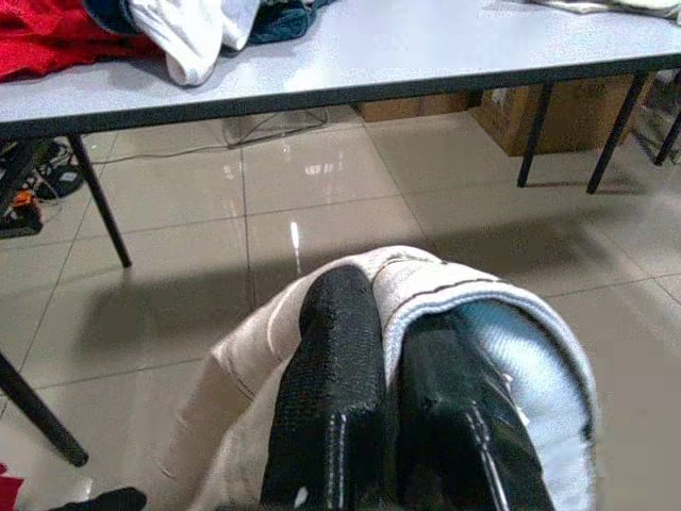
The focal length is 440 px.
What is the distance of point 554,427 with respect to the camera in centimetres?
7.9

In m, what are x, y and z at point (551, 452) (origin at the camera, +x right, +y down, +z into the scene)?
(0.037, 0.035, 0.077)

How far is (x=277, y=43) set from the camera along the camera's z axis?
0.535 meters

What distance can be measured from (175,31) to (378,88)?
206 millimetres

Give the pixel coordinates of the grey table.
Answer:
(426, 54)

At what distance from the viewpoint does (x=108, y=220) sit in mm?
1140

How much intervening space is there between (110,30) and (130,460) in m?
0.781

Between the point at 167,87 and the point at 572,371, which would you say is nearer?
the point at 572,371

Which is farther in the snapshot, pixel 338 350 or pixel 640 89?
pixel 640 89

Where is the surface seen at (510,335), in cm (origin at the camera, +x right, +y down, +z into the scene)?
(2.9, 1.4, 7.6)

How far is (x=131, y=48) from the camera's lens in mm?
489

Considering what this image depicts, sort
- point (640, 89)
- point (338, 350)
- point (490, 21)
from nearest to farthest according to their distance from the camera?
point (338, 350)
point (490, 21)
point (640, 89)

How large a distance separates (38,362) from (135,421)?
305mm

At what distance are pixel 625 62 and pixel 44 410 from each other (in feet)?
3.309

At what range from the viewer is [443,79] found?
1.446 ft

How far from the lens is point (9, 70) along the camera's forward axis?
0.442 m

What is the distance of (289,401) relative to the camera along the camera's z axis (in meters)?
0.061

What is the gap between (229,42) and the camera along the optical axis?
0.480 m
